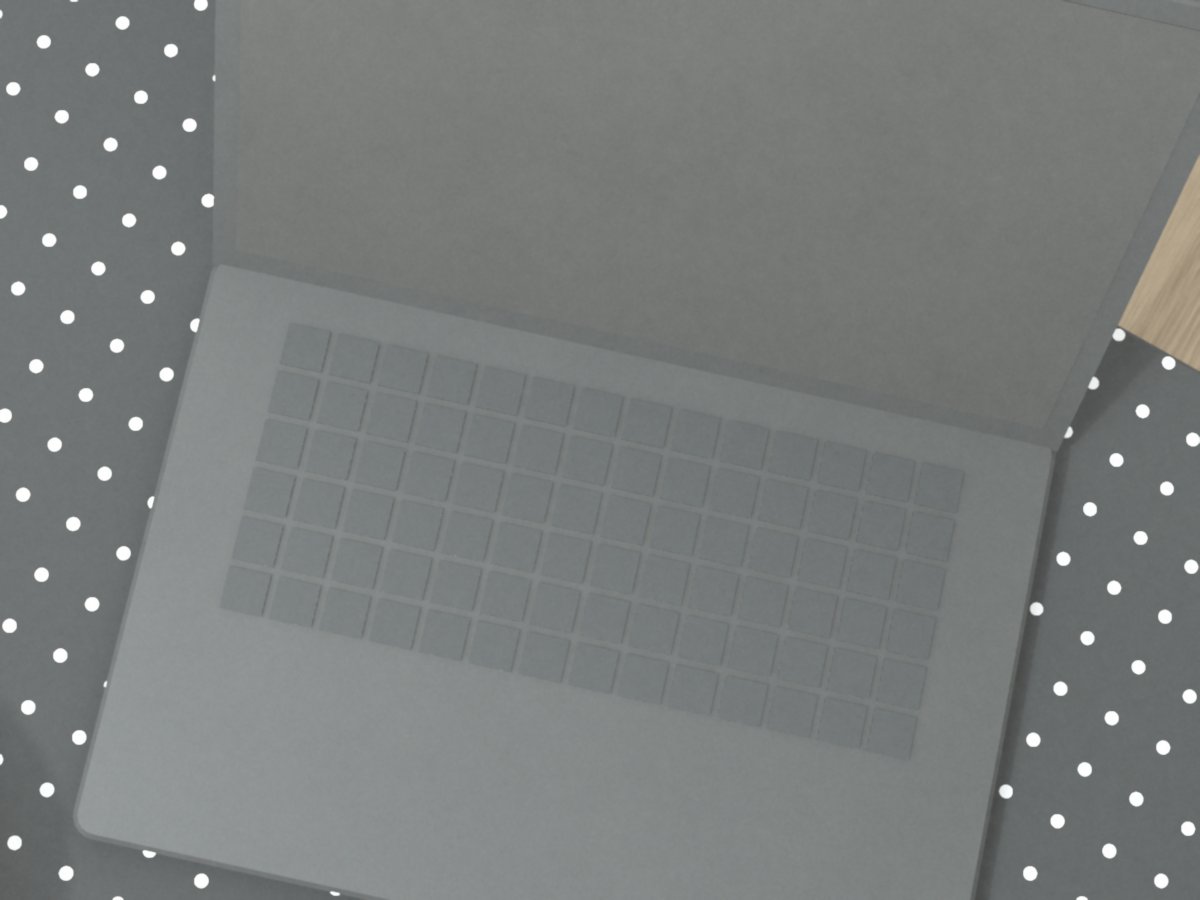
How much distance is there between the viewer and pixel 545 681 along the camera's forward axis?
76.4 cm

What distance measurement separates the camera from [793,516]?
776mm

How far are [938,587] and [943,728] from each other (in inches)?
2.08

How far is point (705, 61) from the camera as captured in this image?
67.9 cm

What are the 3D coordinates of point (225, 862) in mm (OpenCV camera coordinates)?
(-137, 151, 750)

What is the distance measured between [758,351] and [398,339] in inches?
5.39

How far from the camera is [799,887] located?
2.481 ft

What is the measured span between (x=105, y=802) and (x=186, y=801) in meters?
0.029

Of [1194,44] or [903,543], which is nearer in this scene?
[1194,44]

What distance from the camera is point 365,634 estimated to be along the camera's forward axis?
2.508 feet

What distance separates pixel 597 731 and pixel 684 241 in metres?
0.184

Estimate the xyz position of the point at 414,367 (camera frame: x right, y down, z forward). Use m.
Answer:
(-0.071, -0.031, 0.780)

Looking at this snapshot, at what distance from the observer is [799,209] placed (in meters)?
0.719

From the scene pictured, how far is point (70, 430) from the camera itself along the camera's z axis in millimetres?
784

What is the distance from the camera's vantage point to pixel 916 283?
2.411ft

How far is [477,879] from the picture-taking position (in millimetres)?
752

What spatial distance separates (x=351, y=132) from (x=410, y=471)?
0.429ft

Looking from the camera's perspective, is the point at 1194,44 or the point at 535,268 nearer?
the point at 1194,44

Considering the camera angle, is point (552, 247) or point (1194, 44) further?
point (552, 247)

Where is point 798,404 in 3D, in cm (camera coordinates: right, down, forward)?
(7.6, -1.7, 78.4)

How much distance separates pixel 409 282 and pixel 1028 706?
285 mm
